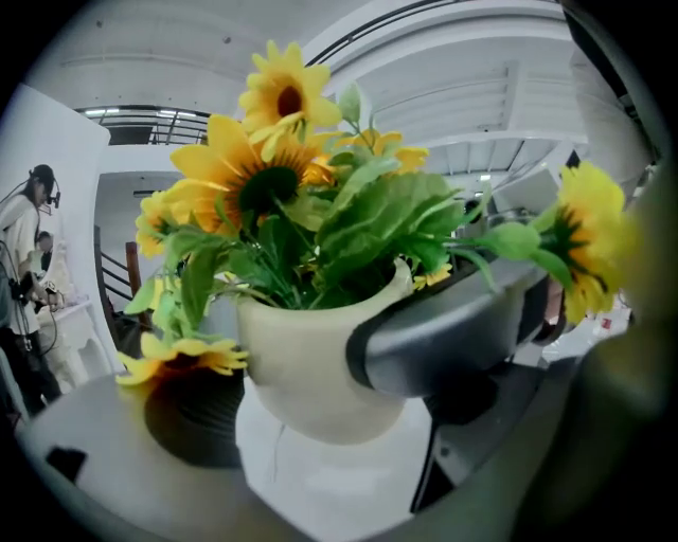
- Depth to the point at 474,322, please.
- The depth is 15 cm.
